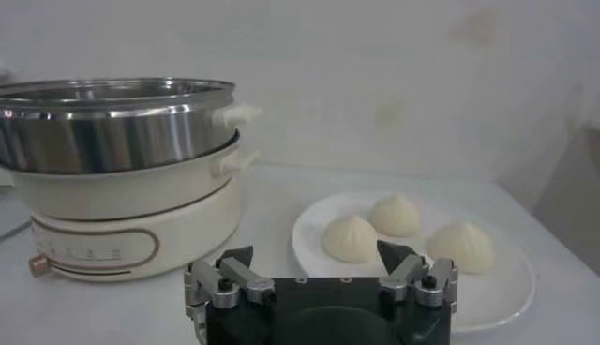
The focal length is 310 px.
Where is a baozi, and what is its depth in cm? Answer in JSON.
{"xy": [351, 238], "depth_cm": 42.6}
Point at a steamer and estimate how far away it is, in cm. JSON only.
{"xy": [122, 178], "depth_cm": 32.5}
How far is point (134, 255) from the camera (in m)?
0.360
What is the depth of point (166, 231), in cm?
36.8
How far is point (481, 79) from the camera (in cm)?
63.3
